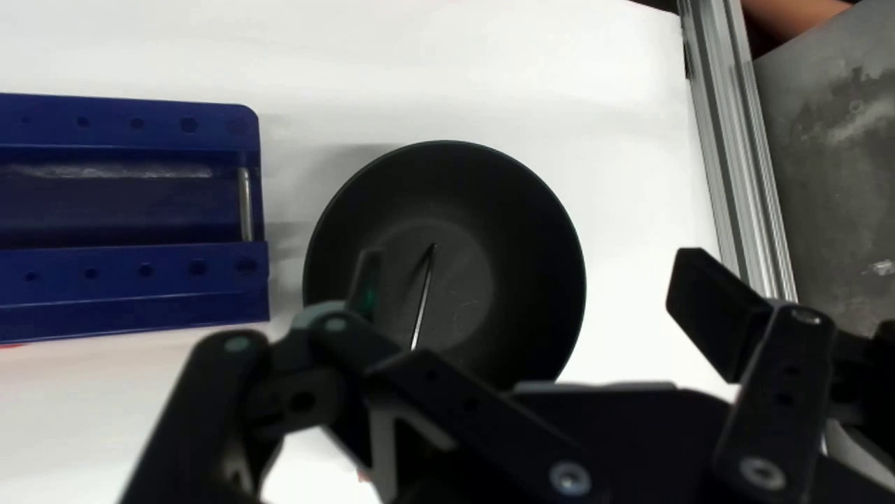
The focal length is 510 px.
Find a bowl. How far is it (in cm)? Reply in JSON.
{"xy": [535, 231], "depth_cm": 35.2}
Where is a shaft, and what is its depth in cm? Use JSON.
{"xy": [421, 309], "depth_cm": 34.4}
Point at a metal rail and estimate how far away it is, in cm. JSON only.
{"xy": [734, 154], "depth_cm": 44.1}
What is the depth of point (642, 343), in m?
0.404
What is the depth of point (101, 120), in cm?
25.2
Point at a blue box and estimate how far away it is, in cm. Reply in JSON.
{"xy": [126, 280], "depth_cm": 25.3}
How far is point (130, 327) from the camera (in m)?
0.279
